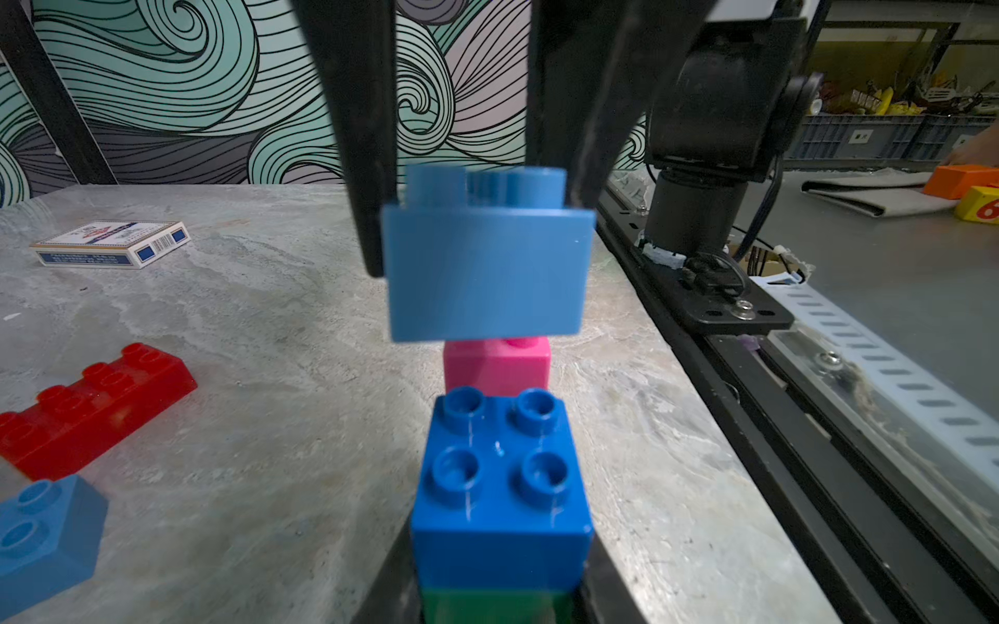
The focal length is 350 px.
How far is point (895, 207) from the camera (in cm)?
39.9
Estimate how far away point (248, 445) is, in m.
0.162
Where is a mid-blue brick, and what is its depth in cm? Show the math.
Position in the image: (501, 525)
Endpoints: (419, 488), (583, 490)
Apparent span = √((583 - 419)² + (490 - 488)²) = 164 px
Physical span ≈ 3.1 cm
Depth = focal length × physical span / apparent span = 350 × 3.1 / 164 = 6.6 cm
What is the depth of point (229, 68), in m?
0.487
